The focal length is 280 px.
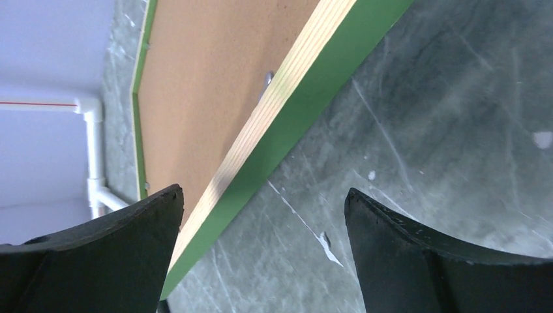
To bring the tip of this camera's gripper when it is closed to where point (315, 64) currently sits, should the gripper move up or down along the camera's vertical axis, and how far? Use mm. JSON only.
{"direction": "up", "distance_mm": 53}

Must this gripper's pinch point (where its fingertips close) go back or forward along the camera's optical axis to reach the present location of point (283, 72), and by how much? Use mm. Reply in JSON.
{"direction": "back", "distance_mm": 33}

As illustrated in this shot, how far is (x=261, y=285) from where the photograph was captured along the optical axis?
330 millimetres

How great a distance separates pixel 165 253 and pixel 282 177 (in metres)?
0.18

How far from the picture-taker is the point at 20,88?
1.752 feet

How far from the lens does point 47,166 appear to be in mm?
669

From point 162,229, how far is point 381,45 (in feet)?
0.66

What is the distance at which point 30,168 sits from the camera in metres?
0.65

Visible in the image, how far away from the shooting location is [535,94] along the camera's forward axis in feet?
0.53

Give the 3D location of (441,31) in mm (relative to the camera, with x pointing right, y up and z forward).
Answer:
(113, 87, 190)

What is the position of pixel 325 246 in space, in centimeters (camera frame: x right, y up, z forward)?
(4.7, -8.4, 26.7)

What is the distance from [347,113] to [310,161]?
5.8 centimetres

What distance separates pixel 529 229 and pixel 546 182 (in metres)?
0.03

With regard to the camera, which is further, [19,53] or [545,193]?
[19,53]

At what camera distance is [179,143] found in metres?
0.28

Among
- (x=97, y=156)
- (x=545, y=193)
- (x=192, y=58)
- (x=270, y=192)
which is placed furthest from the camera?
(x=97, y=156)

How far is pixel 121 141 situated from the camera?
562 mm

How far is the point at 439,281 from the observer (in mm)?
63

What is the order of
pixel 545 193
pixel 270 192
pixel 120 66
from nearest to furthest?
pixel 545 193 → pixel 270 192 → pixel 120 66

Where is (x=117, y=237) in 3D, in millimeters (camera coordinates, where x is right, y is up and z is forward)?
(-49, -24, 86)

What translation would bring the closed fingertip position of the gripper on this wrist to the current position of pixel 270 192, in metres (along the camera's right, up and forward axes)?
(0.001, -0.019, 0.158)

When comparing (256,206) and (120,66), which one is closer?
(256,206)

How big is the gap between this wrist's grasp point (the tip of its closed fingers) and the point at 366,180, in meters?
0.12

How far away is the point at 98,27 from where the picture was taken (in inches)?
21.39

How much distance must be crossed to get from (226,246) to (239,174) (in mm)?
250

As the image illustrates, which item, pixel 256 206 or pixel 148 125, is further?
pixel 148 125

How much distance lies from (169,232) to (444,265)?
0.11 m
